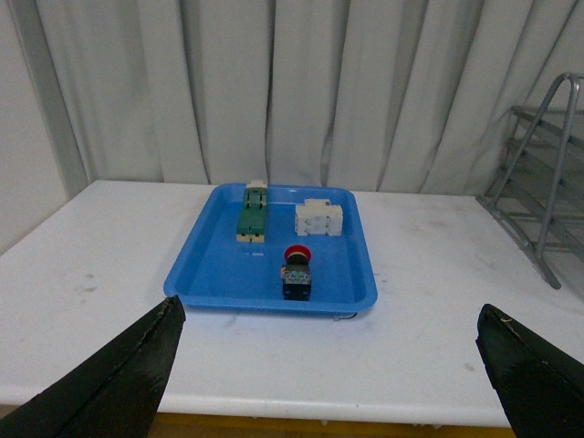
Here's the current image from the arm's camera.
Input: From the camera, how far is the spot at pixel (46, 98)? Use cm. Answer in a sentence.
Output: From where the picture was taken, the spot at pixel (46, 98) is about 61.4 centimeters away.
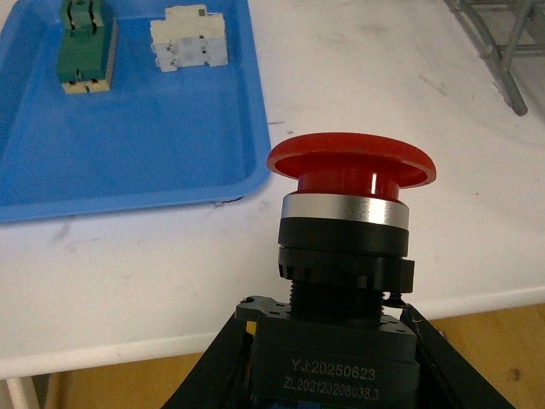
Input: From the camera, how far is the spot at pixel (86, 59)? Use cm. Answer in a sentence.
Output: From where the picture was taken, the spot at pixel (86, 59) is about 40.2 centimeters away.
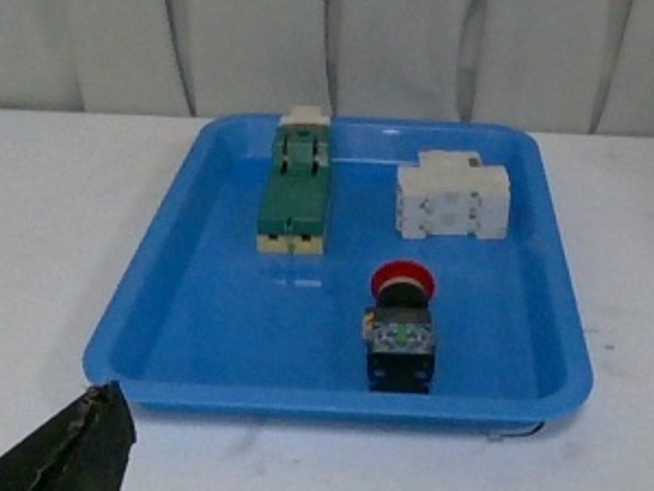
Input: From the camera, how far is the spot at pixel (392, 240)? Use cm. Answer in a sentence.
Output: From where the picture was taken, the spot at pixel (392, 240) is about 59.6 centimeters away.
